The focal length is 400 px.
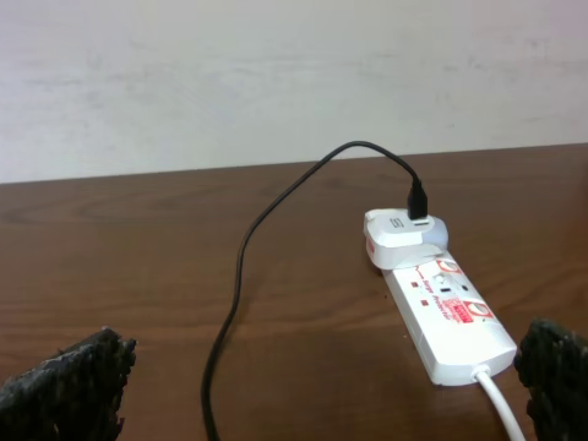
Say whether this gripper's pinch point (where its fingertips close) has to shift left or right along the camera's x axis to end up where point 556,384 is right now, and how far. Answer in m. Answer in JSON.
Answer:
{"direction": "right", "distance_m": 0.051}

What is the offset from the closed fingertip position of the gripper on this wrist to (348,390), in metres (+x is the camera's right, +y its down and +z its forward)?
(0.034, 0.083, 0.180)

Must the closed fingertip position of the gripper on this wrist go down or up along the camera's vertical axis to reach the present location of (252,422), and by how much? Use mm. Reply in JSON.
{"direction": "down", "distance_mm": 97}

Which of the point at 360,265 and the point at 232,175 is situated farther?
the point at 232,175

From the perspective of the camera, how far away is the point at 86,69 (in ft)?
1.75

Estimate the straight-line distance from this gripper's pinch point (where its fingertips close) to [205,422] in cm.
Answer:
20.3

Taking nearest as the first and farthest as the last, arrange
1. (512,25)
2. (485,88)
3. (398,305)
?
1. (398,305)
2. (512,25)
3. (485,88)

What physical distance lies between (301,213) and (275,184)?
9.1 centimetres

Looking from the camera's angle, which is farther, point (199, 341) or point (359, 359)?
point (199, 341)

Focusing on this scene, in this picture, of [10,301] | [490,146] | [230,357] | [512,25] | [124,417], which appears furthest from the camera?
[490,146]

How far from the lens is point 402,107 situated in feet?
1.94

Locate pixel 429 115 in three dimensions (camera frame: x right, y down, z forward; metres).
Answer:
(0.209, -0.161, 0.602)

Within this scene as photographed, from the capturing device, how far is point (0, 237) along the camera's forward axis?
0.48 metres

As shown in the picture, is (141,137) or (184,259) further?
(141,137)

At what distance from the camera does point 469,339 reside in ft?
0.89

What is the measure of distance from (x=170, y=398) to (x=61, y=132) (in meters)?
0.46

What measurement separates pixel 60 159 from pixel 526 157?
70.6 cm

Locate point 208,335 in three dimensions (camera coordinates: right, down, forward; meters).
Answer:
(-0.069, 0.093, 0.327)

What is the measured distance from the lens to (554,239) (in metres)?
0.41

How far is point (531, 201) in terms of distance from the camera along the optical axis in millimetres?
486

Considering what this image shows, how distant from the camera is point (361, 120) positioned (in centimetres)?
59.8

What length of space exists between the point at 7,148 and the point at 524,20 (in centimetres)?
75.6

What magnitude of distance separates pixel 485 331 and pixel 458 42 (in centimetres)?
44.0

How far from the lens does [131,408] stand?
0.28 meters

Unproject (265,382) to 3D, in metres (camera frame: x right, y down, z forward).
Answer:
(-0.020, 0.116, 0.286)

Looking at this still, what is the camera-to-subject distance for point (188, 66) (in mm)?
541

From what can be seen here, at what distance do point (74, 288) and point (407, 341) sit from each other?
1.025 ft
